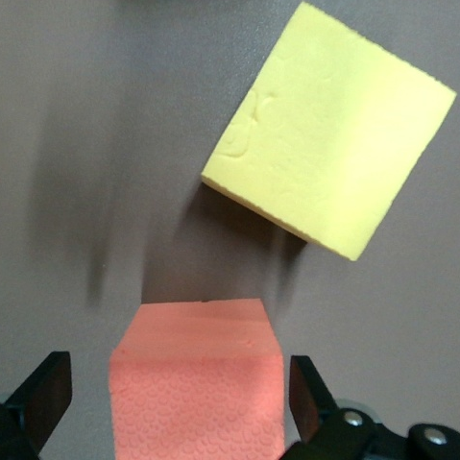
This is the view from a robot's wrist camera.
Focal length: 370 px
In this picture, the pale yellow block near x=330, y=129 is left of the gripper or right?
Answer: right
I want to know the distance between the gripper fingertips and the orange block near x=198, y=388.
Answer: 43 millimeters
